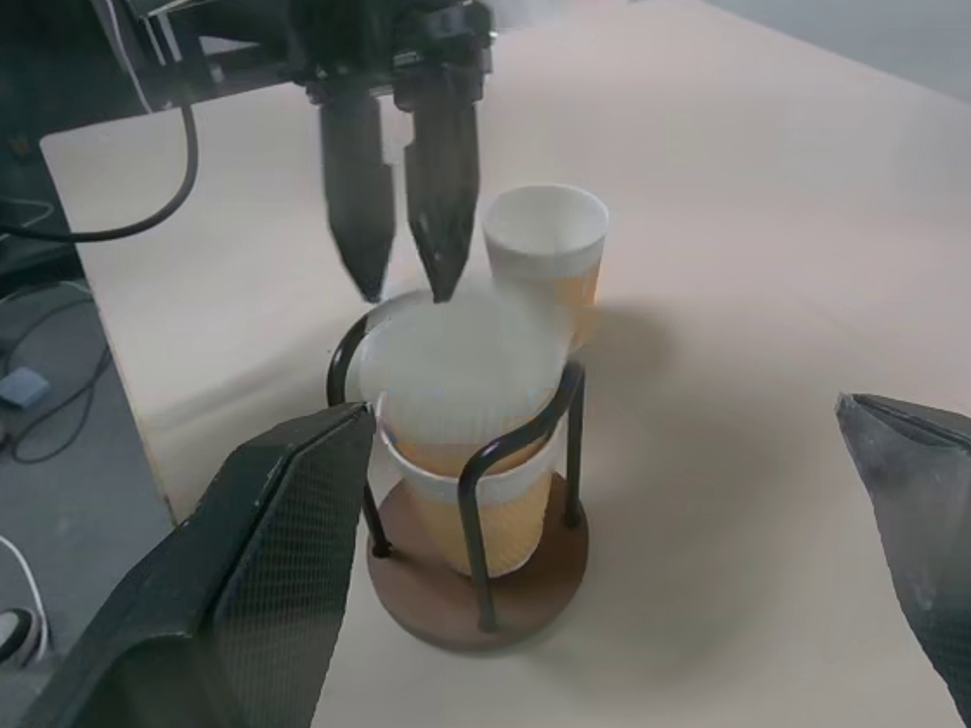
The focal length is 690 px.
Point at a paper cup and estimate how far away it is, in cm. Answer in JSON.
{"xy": [545, 229], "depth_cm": 38.9}
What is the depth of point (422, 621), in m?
0.278
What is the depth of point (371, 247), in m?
0.245
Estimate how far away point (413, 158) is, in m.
0.219
